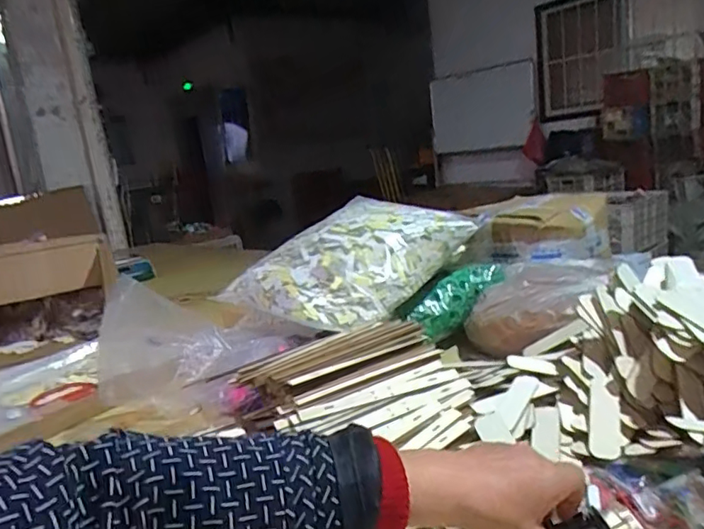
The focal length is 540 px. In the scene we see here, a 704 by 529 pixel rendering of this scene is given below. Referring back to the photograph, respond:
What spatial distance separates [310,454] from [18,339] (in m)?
1.110

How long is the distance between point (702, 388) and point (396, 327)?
1.084ft

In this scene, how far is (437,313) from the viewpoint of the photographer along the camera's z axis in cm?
84.2

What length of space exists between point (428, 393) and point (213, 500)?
35.7 centimetres

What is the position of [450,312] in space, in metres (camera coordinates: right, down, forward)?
(0.156, 0.076, 0.853)

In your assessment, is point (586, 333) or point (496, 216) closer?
point (586, 333)

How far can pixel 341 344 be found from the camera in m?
0.676

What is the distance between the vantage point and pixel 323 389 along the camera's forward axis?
612 millimetres

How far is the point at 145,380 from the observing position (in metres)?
0.895

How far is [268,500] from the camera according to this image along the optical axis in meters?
0.313

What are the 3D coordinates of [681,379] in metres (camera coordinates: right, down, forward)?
(0.322, 0.112, 0.527)

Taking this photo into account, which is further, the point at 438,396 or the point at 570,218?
the point at 570,218

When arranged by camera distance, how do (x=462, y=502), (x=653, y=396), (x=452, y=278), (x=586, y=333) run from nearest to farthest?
1. (x=462, y=502)
2. (x=653, y=396)
3. (x=586, y=333)
4. (x=452, y=278)

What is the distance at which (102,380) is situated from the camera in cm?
91.6

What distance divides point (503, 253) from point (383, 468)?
74.4cm

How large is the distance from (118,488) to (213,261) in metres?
2.333

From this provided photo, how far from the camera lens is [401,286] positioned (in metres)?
0.781

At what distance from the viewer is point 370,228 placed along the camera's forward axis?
82.8 centimetres

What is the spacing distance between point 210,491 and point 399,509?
0.118 meters

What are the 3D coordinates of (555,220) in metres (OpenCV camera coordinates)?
(0.371, -0.079, 0.983)

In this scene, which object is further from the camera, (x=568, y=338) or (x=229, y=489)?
(x=568, y=338)

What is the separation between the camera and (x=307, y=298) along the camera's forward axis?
74.7 centimetres

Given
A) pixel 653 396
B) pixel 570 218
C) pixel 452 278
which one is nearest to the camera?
pixel 653 396
